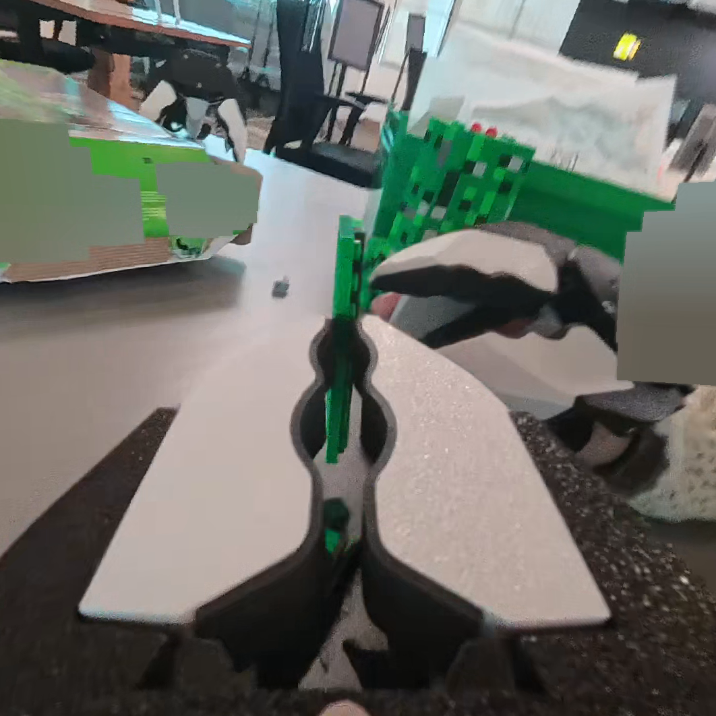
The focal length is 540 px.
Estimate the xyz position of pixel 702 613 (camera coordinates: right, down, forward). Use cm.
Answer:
(4.1, 3.0, 6.6)

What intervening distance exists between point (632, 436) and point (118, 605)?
0.270 meters

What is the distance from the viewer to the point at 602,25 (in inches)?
198.42

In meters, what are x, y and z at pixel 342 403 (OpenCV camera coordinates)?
(-0.005, 0.013, 0.148)

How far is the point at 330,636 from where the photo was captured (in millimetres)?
185

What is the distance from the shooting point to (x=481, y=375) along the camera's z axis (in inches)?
6.56

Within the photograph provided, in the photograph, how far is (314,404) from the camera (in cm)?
10.1

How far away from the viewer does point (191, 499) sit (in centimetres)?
7.7

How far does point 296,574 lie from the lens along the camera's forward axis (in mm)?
69

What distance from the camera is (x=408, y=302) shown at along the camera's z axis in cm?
21.9

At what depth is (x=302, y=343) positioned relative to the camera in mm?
114

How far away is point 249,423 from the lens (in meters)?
0.091

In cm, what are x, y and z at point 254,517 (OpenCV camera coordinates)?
(-1.5, 2.2, 7.5)
